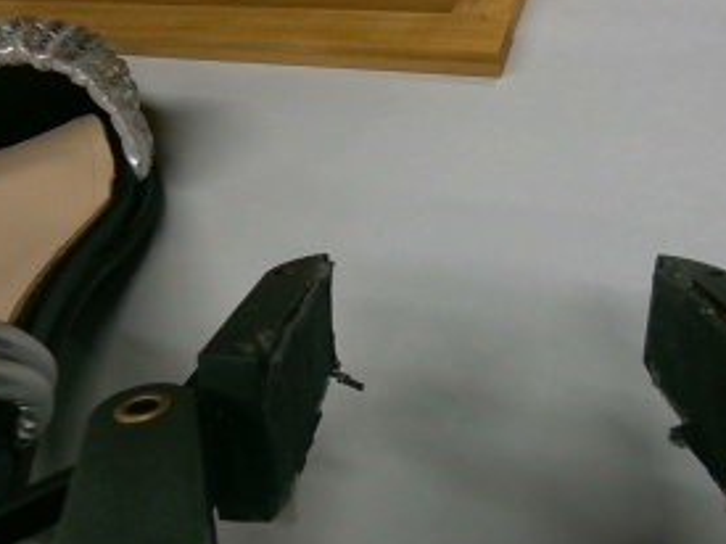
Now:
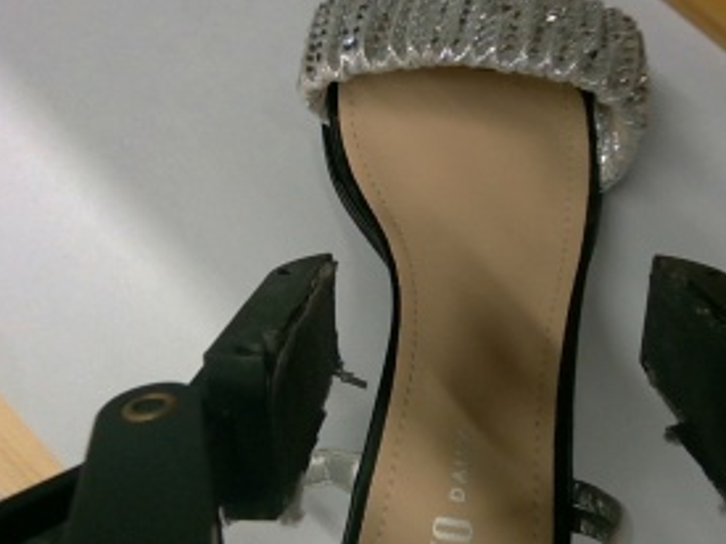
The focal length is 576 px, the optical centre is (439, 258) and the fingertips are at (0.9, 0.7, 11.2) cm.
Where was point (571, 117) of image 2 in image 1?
[89, 135]
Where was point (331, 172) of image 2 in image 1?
out of view
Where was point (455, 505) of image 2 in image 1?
out of view
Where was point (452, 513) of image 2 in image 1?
out of view
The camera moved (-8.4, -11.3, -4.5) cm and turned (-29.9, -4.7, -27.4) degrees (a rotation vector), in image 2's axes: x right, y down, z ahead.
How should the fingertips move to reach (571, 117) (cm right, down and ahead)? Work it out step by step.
Same point in image 1: (89, 135)
Lens distortion: small
Without the rotation = (89, 135) rotated by (29.9, 4.7, 27.4) degrees = (239, -450)
Shift in y = -450 - 117 = -567 px
Pixels from centre = -450 - 258 = -708 px
Depth = (focal length * move down - pixels from centre * move ahead) / shift = (576 * (-11.3) - (-708) * (-4.5)) / (-567) = (-6508.8 - 3186) / (-567) = -9694.8 / (-567) = 17.1 cm
Right of the camera = (x - centre x) * depth / focal length = (571 - 439) * 17.1 / 576 = 3.9 cm
Down from the camera = (y - centre y) * depth / focal length = (117 - 258) * 17.1 / 576 = -4.2 cm
From the fingertips = (right, down, depth) - fingertips = (3.9, -4.2, 17.1) - (0.9, 0.7, 11.2) = (3.0, -4.9, 5.9) cm
Would the fingertips close on that exact spot? no
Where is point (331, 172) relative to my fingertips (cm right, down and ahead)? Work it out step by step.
Same point in image 1: out of view, so can't triangulate
Estimated depth ~ 18.3 cm
Right of the camera = (x - centre x) * depth / focal length = (331 - 439) * 18.3 / 576 = -3.4 cm
Down from the camera = (y - centre y) * depth / focal length = (172 - 258) * 18.3 / 576 = -2.7 cm
From the fingertips = (right, down, depth) - fingertips = (-3.4, -2.7, 18.3) - (0.9, 0.7, 11.2) = (-4.3, -3.4, 7.1) cm
Would the fingertips close on that exact spot? no
